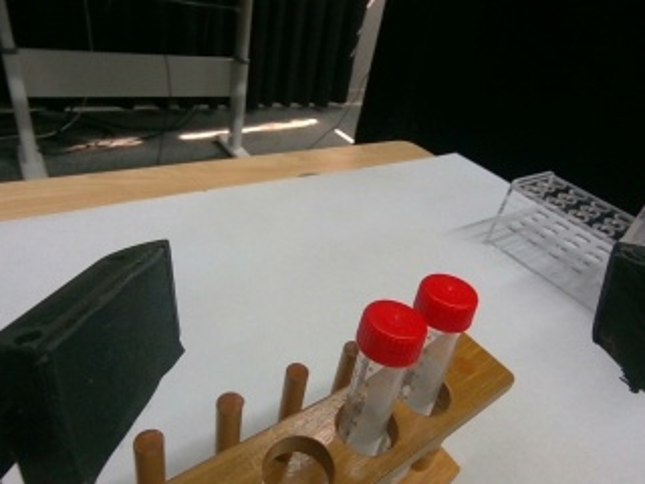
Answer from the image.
object width the red cap at 446,297:
2 cm.
lens-to-red cap at 446,297 distance:
15 cm.
straight-line distance the red-capped graduated tube at 394,327 to the red cap at 446,297:
3 cm.
